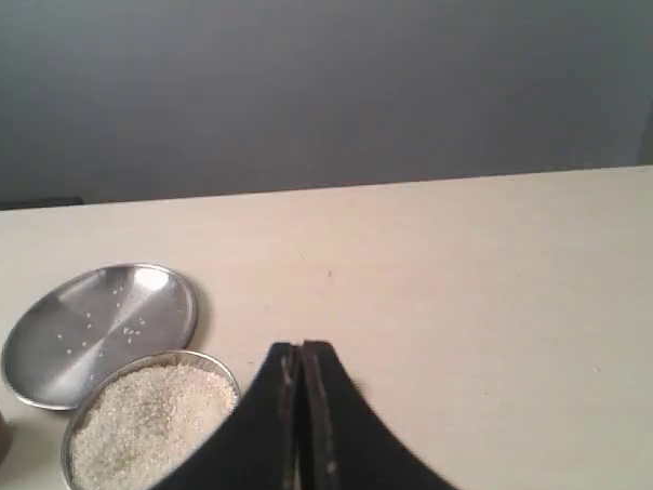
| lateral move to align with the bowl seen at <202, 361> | left 83 mm |
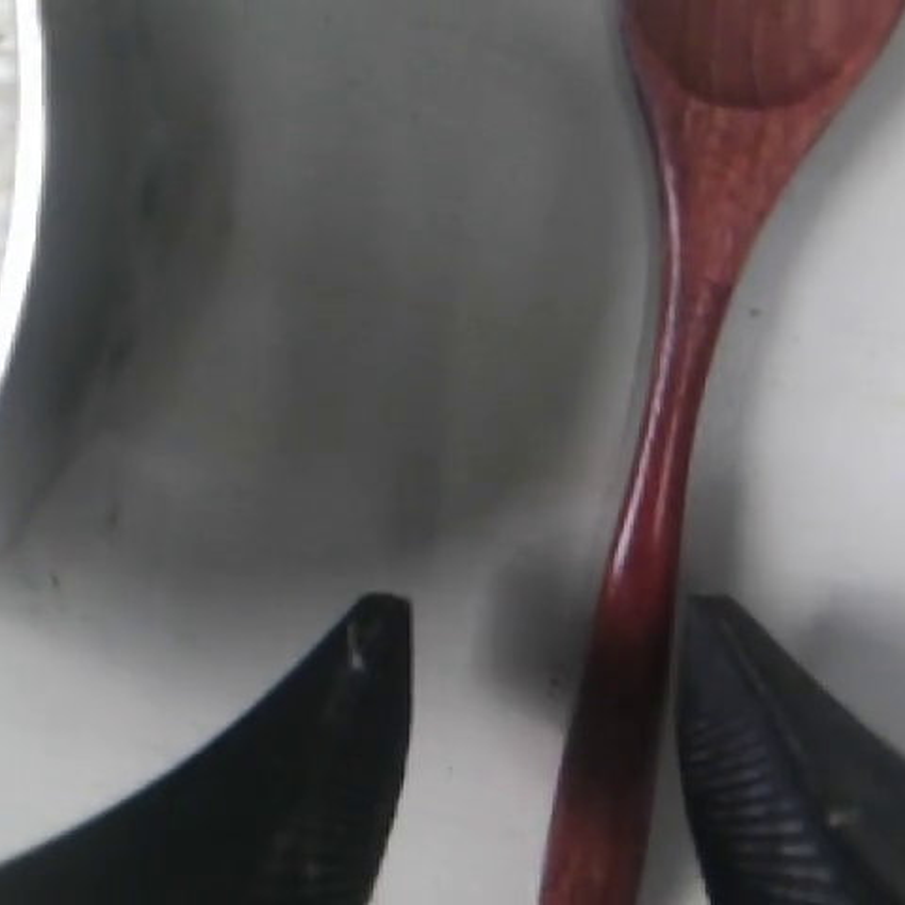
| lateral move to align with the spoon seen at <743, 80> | right 26 mm |
